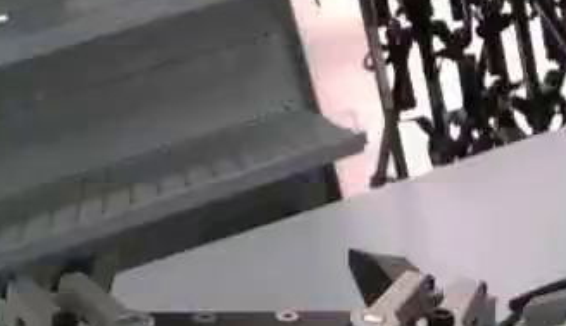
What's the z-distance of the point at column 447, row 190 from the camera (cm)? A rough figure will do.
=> 65 cm
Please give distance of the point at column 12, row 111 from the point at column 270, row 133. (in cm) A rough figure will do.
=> 62 cm
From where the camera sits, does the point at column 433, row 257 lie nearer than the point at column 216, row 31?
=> yes
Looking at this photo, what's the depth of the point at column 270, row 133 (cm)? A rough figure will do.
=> 132 cm
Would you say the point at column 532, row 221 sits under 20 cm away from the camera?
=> no
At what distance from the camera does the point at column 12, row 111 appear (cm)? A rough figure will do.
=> 129 cm
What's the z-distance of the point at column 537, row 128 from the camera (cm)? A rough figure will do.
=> 140 cm
